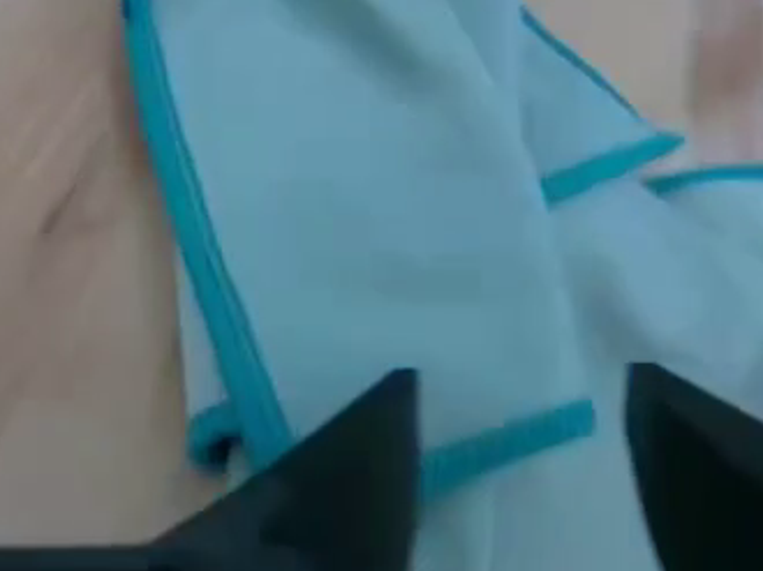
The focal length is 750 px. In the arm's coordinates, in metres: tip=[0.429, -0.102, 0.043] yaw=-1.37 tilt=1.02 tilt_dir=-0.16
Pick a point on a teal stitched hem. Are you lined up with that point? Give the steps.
Teal stitched hem: pixel (468, 458)
Spot straight below the gripper: (471, 430)
Gap right in the image ≈ 0.000 m
Gap up in the image ≈ -0.004 m
Image right, in the arm's axes = (cos(yaw), sin(yaw)) = (cos(-1.37), sin(-1.37)) = (0.199, -0.980)
Image up, in the arm's axes = (-sin(yaw), cos(yaw)) = (0.980, 0.199)
Move = gap right × image right + gap up × image up = 0.000 × (0.199, -0.980) + (-0.004) × (0.980, 0.199) = (-0.004, -0.001) m
New position = tip + move = (0.429, -0.102) + (-0.004, -0.001) = (0.425, -0.103) m
Distance to move = √((-0.004)² + (-0.001)²) = 0.004 m
Lined up (within 0.02 m)? 0.004 < 0.02, so yes
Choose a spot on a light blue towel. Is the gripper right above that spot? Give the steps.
Light blue towel: pixel (426, 227)
Spot straight below the gripper: (471, 430)
Gap right in the image ≈ -0.008 m
Gap up in the image ≈ 0.037 m
Image right, in the arm's axes = (cos(yaw), sin(yaw)) = (cos(-1.37), sin(-1.37)) = (0.199, -0.980)
Image up, in the arm's axes = (-sin(yaw), cos(yaw)) = (0.980, 0.199)
Move = gap right × image right + gap up × image up = -0.008 × (0.199, -0.980) + 0.037 × (0.980, 0.199) = (0.035, 0.015) m
New position = tip + move = (0.429, -0.102) + (0.035, 0.015) = (0.464, -0.087) m
Distance to move = √(0.035² + 0.015²) = 0.038 m
Lined up (within 0.02 m)? 0.038 ≥ 0.02, so no
